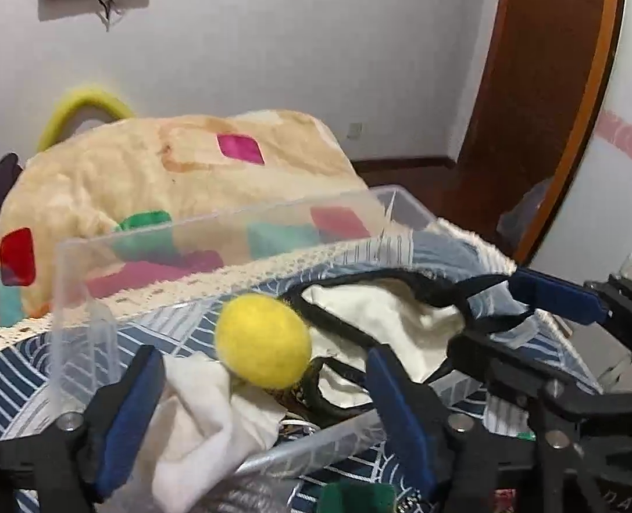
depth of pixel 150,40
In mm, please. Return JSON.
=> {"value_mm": 1039}
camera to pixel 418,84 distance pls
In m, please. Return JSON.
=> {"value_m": 1.80}
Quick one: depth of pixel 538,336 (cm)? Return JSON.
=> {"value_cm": 25}
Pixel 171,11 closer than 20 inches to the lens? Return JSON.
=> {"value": false}
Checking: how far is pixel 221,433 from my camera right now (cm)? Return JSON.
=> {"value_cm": 11}
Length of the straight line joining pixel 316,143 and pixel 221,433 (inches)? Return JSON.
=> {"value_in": 29}
